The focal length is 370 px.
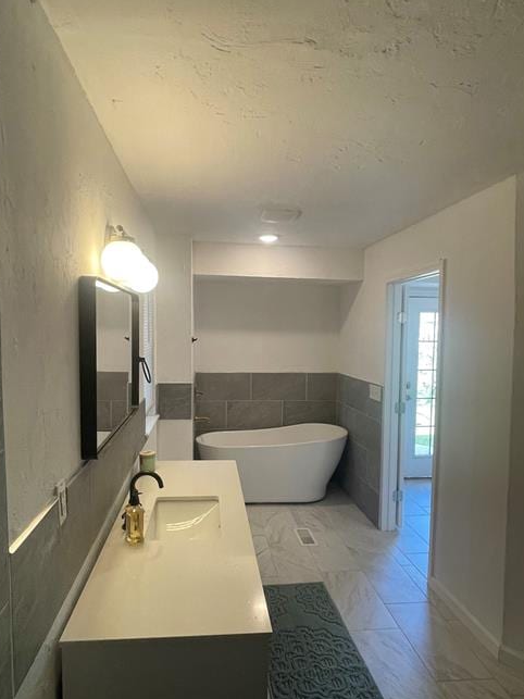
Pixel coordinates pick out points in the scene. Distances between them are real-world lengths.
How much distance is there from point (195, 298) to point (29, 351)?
10.3ft

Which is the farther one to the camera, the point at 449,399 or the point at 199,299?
the point at 199,299

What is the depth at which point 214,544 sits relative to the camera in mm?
1360

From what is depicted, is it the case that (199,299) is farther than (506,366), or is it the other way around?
(199,299)

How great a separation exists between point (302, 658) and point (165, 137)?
2.40 meters

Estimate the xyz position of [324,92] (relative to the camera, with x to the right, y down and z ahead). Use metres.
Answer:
(0.19, -0.79, 1.17)

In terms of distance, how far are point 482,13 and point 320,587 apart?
2.66 meters

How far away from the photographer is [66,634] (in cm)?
92

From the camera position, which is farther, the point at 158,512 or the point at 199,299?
the point at 199,299

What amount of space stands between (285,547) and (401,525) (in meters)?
1.07

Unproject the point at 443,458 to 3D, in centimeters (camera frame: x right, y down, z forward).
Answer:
(107, 65, 226)

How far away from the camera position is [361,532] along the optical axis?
3045mm

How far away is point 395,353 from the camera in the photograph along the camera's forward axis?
3.01 metres

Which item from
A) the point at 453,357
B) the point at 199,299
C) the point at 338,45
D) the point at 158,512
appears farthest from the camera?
the point at 199,299

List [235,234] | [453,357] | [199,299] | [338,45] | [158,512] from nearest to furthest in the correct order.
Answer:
[338,45]
[158,512]
[453,357]
[235,234]
[199,299]

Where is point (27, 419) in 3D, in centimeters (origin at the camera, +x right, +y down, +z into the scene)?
(-50, 15, 77)

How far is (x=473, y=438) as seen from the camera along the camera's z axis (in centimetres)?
202

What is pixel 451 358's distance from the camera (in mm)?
2185

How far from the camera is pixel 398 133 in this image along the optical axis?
4.64 ft

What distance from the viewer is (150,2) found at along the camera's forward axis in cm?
84

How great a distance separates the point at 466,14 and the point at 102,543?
6.13 feet

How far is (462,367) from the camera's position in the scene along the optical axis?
2103mm

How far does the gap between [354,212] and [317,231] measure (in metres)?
0.46
